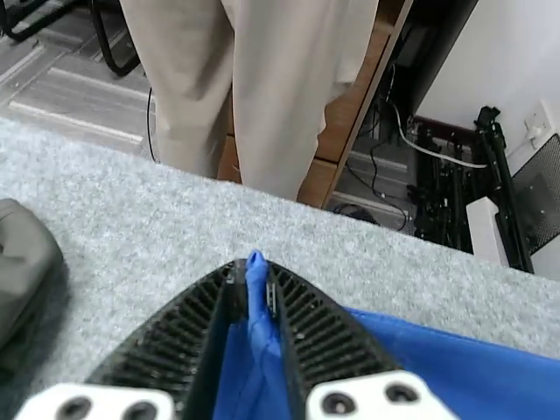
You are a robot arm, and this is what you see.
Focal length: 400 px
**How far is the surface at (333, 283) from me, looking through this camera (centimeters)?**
26.4 centimeters.

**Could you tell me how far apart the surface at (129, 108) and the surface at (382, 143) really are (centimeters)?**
80.7 centimeters.

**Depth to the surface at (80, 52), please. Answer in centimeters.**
142.2 centimeters.

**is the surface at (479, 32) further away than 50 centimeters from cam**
Yes.

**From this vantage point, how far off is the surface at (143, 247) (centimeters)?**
26.8 centimeters.

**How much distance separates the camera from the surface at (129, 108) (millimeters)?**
1254 millimeters.

